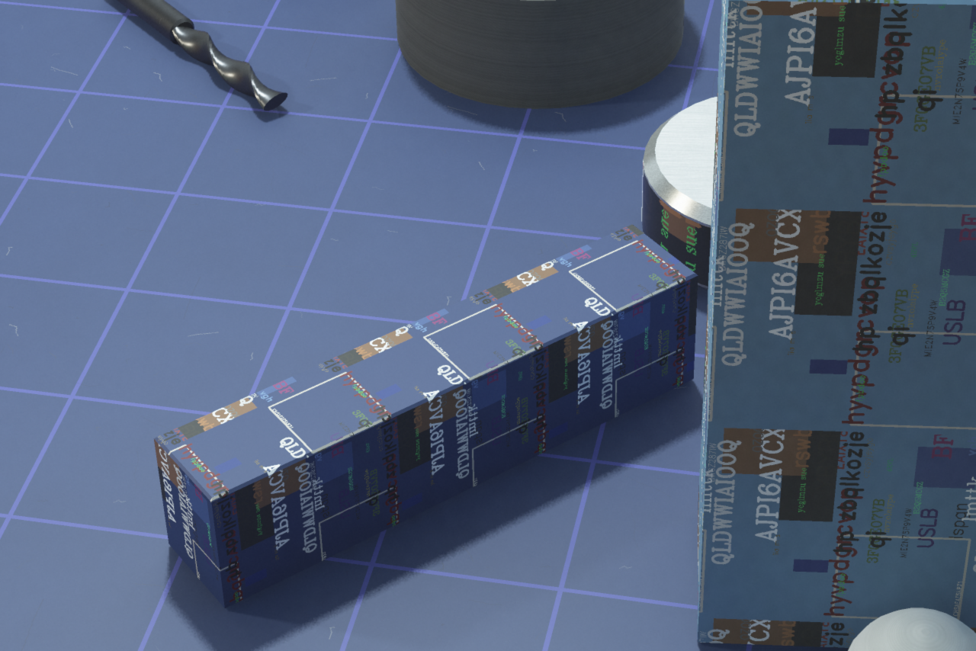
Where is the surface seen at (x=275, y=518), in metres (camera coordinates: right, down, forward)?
(-0.063, 0.057, 0.715)

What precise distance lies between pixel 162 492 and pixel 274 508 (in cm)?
3.9

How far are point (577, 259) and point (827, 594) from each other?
148 millimetres

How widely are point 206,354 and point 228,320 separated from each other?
19 millimetres

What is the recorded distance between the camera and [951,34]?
573mm

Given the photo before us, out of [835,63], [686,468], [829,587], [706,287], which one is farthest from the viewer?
[706,287]

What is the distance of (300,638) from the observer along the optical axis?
2.340ft

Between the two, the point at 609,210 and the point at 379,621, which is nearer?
the point at 379,621

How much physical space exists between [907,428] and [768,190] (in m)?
0.09

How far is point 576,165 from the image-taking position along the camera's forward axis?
89.9 centimetres

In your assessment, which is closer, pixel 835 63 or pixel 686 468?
pixel 835 63

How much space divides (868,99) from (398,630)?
0.23 m

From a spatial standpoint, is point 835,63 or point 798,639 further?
point 798,639

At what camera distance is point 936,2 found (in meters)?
0.57

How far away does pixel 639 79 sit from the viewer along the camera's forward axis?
0.94m

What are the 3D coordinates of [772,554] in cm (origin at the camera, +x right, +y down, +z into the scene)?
(8.0, 6.5, 68.3)

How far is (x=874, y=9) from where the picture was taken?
22.44 inches

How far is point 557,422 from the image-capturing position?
2.526ft

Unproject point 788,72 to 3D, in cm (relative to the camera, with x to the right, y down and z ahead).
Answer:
(7.2, -6.1, 58.2)

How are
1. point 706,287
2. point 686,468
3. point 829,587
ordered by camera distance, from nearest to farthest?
1. point 829,587
2. point 686,468
3. point 706,287

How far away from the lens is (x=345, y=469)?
0.72m

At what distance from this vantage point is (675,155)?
841 millimetres
